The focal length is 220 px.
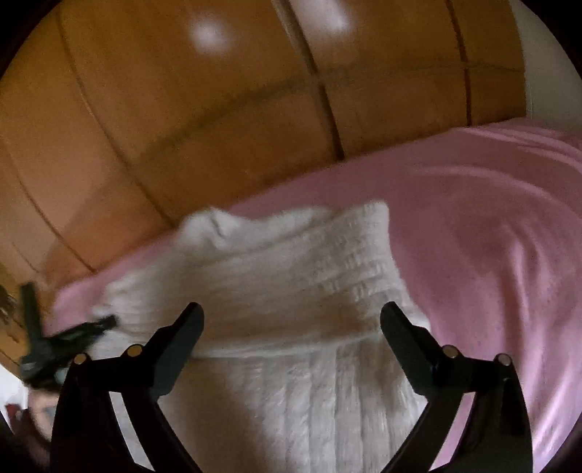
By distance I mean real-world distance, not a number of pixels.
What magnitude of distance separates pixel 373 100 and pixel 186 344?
0.380 meters

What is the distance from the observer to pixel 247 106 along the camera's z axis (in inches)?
10.92

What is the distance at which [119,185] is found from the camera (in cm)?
31.5

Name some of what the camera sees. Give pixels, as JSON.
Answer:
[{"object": "garment", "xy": [291, 275]}]

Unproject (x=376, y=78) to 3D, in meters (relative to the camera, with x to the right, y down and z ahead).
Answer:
(0.131, -0.252, 0.259)

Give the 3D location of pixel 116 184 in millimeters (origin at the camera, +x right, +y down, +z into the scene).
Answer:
(-322, -106, 313)

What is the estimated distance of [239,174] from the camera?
1.162 ft

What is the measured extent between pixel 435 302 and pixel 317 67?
319 millimetres

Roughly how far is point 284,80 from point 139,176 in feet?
0.935

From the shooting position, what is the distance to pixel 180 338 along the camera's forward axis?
8.0cm

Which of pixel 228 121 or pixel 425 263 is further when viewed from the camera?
pixel 228 121

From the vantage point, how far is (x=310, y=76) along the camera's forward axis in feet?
0.842

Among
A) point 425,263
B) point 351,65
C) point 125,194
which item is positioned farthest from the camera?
point 125,194

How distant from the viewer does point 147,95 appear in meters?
0.228

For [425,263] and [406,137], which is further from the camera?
[406,137]

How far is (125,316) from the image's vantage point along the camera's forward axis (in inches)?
10.68

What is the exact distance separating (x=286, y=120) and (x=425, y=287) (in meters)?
0.288

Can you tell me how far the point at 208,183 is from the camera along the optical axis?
1.160 ft
